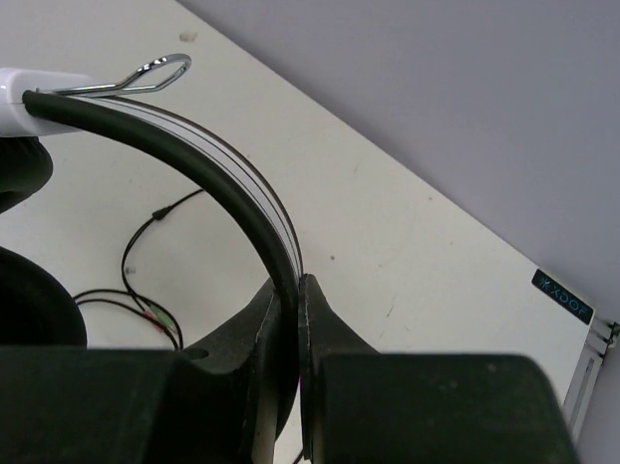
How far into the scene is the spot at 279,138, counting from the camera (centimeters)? 64.3 centimeters.
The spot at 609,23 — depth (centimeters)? It's about 37.5 centimeters away.
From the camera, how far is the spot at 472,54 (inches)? It's about 18.7 inches away.
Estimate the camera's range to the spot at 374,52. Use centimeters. Close to 56.0 centimeters.
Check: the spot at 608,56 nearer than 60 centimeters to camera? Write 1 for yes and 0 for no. 1
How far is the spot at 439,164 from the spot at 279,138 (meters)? Around 0.262 meters, point to point.
